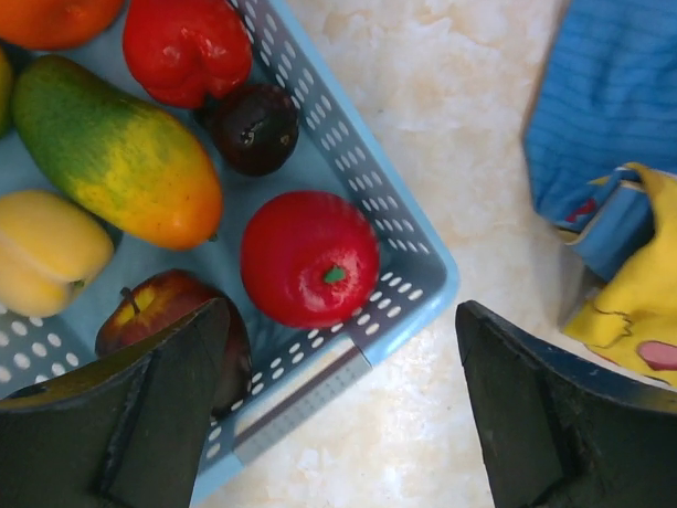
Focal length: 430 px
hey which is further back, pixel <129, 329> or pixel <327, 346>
pixel <327, 346>
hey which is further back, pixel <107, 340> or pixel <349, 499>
pixel <349, 499>
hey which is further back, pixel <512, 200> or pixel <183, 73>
pixel <512, 200>
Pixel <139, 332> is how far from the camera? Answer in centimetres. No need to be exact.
20
